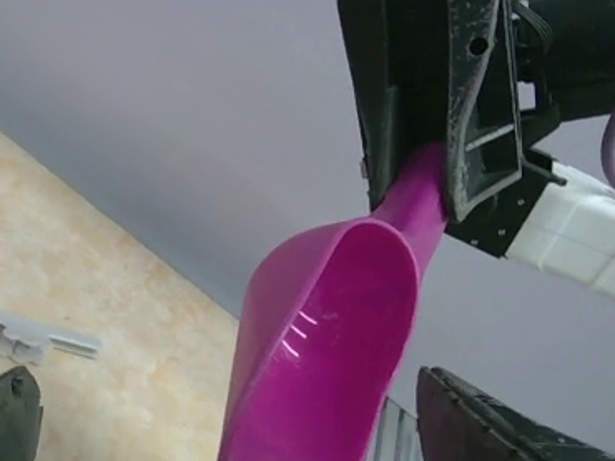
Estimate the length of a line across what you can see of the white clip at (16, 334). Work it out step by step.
Actual size ~ 3.6 cm
Opposite edges: (10, 356), (21, 318)
Size in the image = sqrt((21 - 10)**2 + (356 - 318)**2) = 40 px
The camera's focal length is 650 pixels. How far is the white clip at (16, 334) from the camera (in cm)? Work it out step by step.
Distance = focal length * actual size / size in the image = 650 * 3.6 / 40 = 58.5 cm
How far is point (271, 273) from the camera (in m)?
0.20
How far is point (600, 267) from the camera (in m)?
0.38
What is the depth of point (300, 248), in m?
0.20
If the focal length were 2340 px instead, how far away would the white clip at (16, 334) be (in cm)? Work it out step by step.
Distance = focal length * actual size / size in the image = 2340 * 3.6 / 40 = 210.6 cm
